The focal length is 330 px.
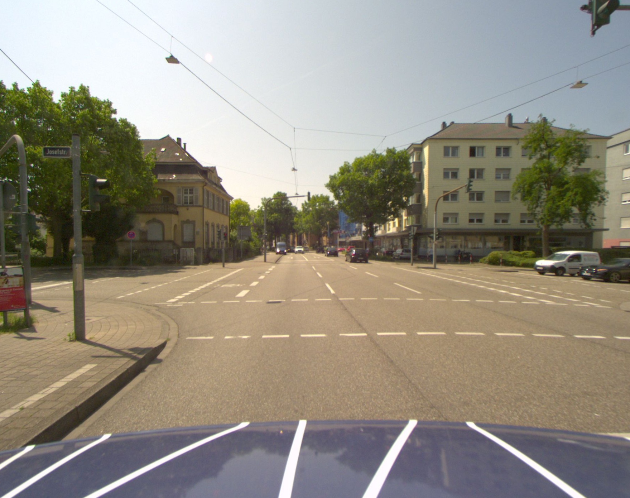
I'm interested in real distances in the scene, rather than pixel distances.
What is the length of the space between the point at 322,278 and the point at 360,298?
245 inches

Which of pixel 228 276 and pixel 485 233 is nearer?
pixel 228 276

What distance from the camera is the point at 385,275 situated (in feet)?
63.5

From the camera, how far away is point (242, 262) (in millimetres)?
32344

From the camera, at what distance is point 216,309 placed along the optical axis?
938cm

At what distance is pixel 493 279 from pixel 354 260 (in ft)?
43.1

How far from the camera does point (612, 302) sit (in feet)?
40.2

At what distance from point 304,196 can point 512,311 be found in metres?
26.5

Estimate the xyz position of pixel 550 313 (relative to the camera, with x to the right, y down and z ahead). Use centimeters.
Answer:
(643, 178, 918)

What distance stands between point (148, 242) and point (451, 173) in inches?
1465

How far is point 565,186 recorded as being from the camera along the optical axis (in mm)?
32298

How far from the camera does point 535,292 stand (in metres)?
13.9

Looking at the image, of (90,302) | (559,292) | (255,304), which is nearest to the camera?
(255,304)

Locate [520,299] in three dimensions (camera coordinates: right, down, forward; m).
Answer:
(7.11, 1.78, 11.61)

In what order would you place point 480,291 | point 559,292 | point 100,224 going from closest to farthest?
point 480,291
point 559,292
point 100,224

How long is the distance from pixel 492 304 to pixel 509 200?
3871 centimetres

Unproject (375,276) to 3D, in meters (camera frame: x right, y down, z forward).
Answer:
(3.32, 1.59, 18.52)

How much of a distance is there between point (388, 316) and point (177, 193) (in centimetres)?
3284

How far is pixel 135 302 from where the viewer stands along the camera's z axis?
1084 centimetres

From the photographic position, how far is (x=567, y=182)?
32.4 metres

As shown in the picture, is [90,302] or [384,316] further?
[90,302]

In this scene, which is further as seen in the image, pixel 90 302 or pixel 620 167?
pixel 620 167

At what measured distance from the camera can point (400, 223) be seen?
56.0 metres
